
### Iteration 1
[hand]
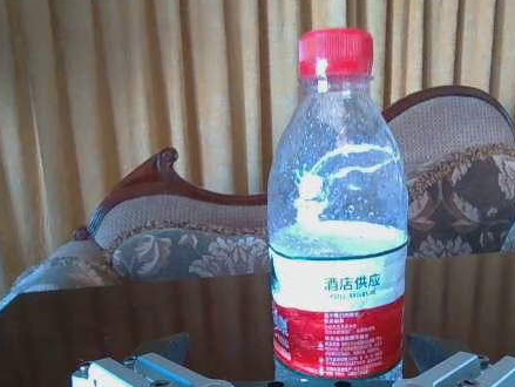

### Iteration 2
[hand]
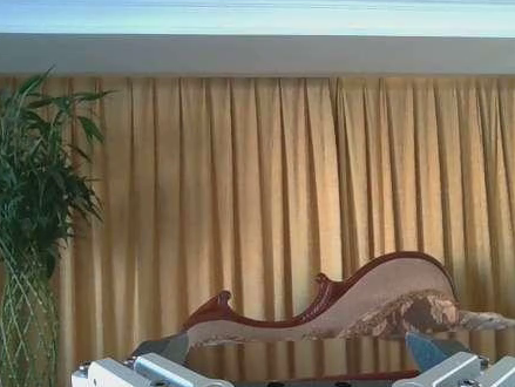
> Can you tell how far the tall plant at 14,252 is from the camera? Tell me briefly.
Somewhere near 2.38 meters.
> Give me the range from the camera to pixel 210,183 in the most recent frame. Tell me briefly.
That's 3.23 meters.
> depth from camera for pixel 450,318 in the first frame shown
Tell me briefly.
Roughly 0.39 meters from the viewpoint.
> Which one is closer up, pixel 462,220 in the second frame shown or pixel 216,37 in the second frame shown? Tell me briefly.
The closer one is pixel 216,37 in the second frame shown.
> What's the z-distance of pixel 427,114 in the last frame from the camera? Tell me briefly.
I'd estimate 3.44 meters.
